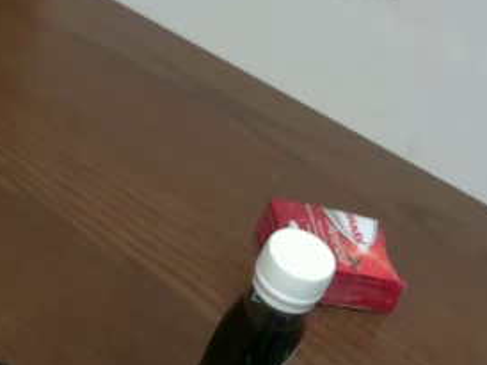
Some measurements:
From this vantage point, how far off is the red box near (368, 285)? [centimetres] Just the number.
37.6
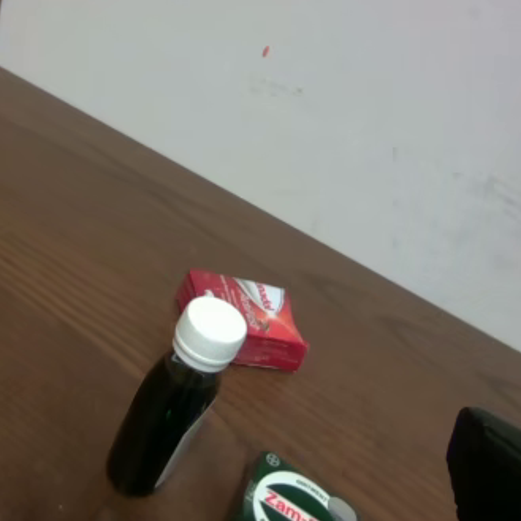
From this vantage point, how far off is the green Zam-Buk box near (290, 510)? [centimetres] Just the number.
26.3
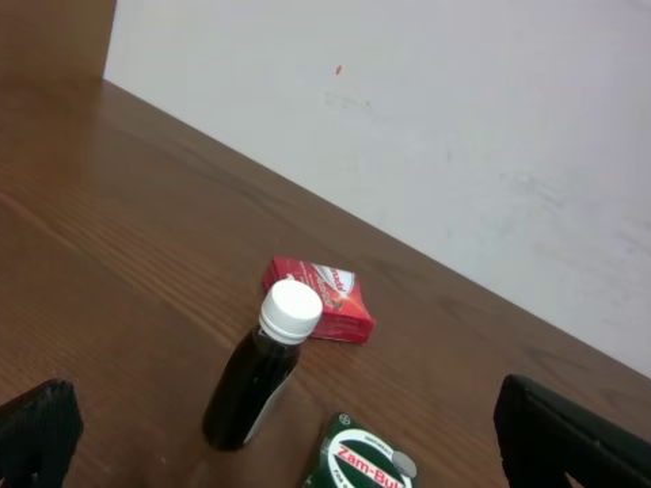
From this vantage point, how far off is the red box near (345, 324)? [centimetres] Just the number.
37.7
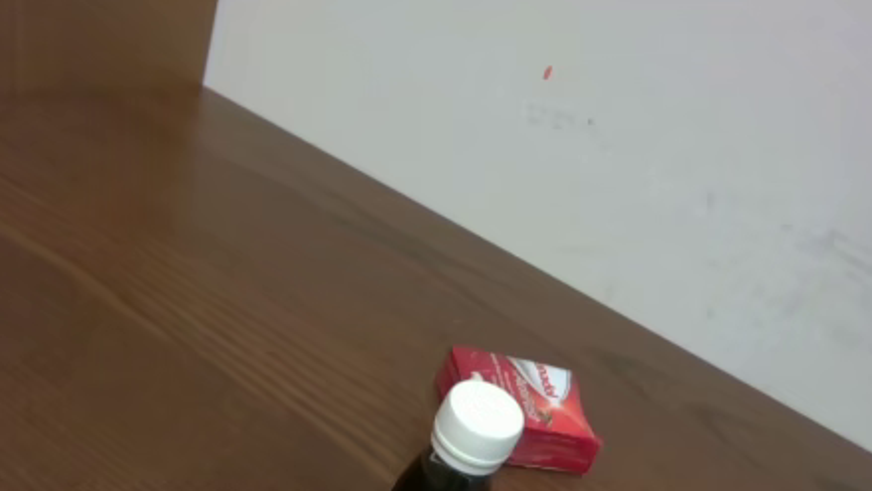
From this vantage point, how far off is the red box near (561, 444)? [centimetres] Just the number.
37.6
